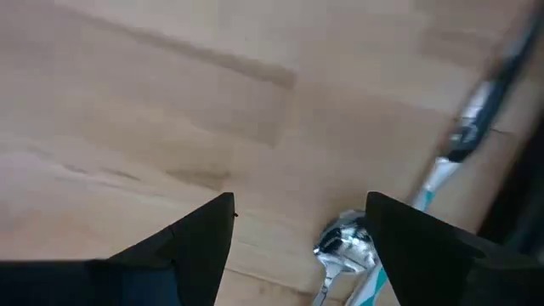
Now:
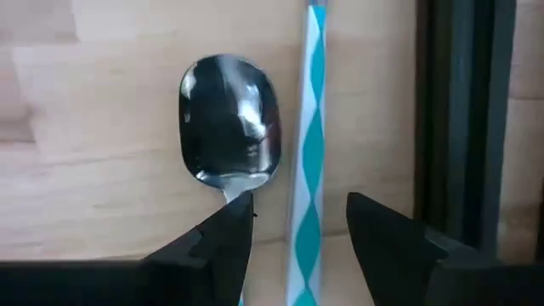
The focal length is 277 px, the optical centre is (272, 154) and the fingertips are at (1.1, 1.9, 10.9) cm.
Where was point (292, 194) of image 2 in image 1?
[360, 288]
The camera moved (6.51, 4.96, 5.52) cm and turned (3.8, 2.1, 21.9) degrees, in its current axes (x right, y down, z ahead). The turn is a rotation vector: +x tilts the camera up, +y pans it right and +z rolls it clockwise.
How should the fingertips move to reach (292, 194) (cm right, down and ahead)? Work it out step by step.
In image 1: (360, 288)
Lens distortion: small
With the camera's turn undone = (360, 288) rotated by (-3.8, -2.1, -21.9) degrees = (399, 267)
Parallax in x = 399 − 292 = 107 px
Pixels from centre = 399 − 272 = 127 px
Depth = (focal length × move right − pixels from centre × move ahead) / parallax = (277 × 6.51 − 127 × 5.52) / 107 = (1803.27 − 701.04) / 107 = 1102.23 / 107 = 10.3 cm
Right of the camera = (x − centre x) × depth / focal length = (292 − 272) × 10.3 / 277 = 0.7 cm
Down from the camera = (y − centre y) × depth / focal length = (194 − 154) × 10.3 / 277 = 1.5 cm
Offset = (right, down, depth) − fingertips = (0.7, 1.5, 10.3) − (1.1, 1.9, 10.9) = (-0.4, -0.4, -0.6) cm
Would closing now pinch that exact spot? yes
